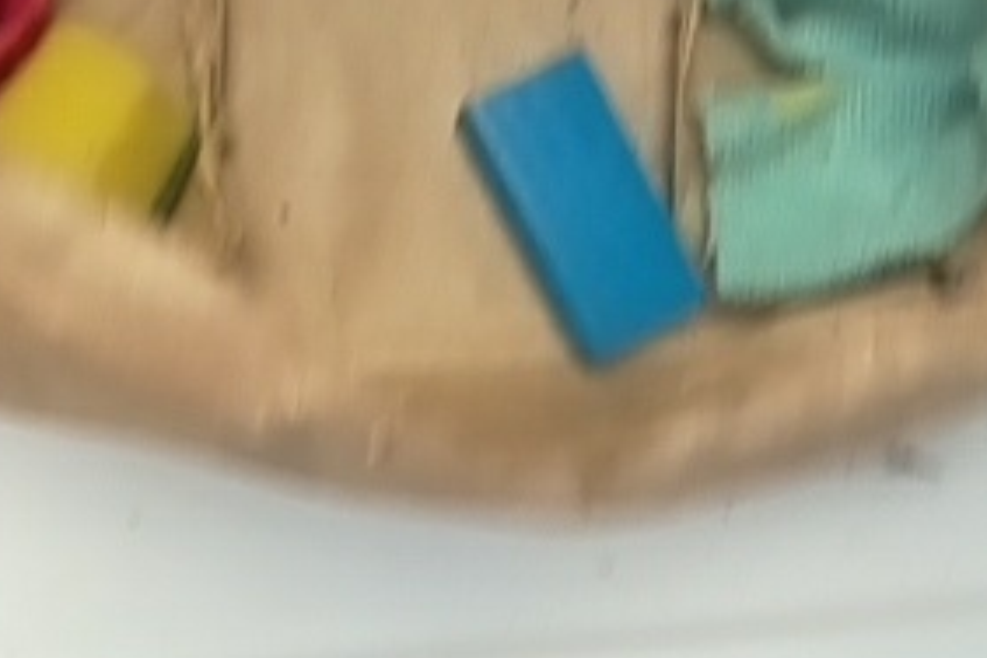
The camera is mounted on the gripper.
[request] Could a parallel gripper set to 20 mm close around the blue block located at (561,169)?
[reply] No.
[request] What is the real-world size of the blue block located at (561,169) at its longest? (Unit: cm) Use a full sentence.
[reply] Measured end to end, the blue block located at (561,169) is approximately 6.3 cm.
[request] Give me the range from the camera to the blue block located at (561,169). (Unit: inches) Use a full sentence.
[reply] From where the picture was taken, the blue block located at (561,169) is about 9.8 in away.
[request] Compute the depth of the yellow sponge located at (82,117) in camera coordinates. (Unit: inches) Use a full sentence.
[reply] From the lens, the yellow sponge located at (82,117) is about 8.5 in away.
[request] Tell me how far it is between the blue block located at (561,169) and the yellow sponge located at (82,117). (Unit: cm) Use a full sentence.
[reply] From the blue block located at (561,169) to the yellow sponge located at (82,117) it is 10.1 cm.
